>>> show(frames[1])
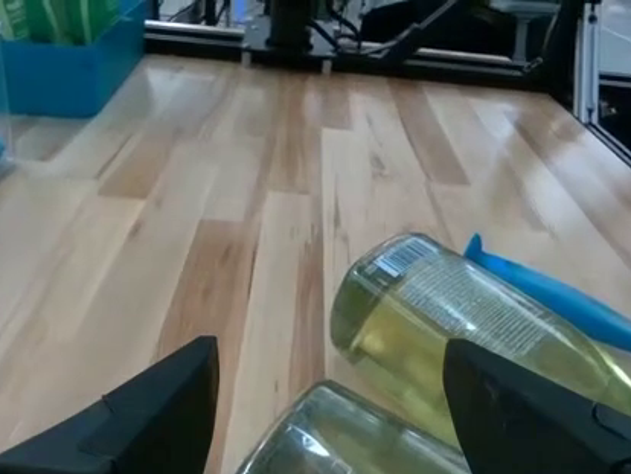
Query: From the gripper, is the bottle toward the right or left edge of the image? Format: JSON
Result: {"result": "right"}
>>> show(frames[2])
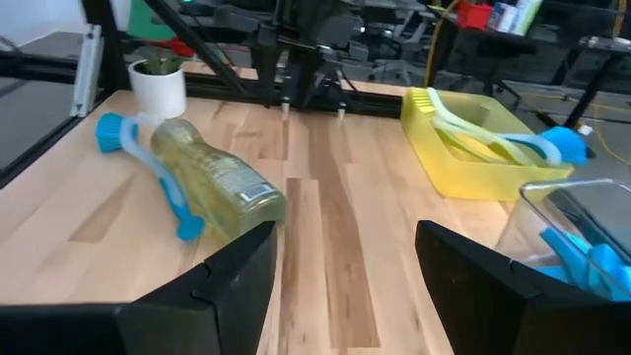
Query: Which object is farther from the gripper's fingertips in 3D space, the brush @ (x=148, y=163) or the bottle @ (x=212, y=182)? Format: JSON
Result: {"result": "brush"}
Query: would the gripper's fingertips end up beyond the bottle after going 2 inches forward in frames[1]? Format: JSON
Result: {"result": false}
